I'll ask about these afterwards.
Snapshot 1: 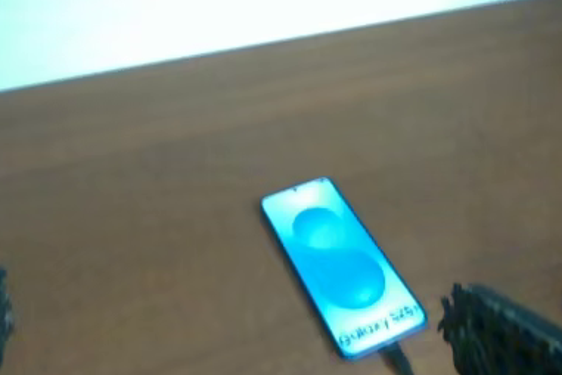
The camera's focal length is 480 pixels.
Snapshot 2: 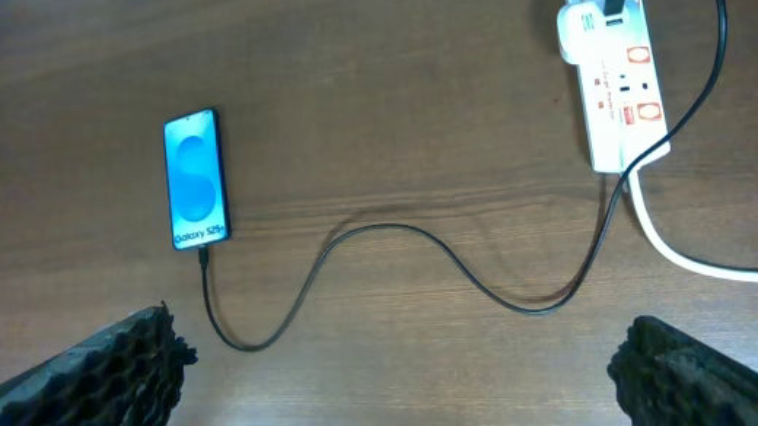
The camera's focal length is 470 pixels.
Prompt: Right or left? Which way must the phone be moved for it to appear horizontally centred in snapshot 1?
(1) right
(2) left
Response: 2

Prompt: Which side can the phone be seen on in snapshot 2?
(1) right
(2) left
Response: 2

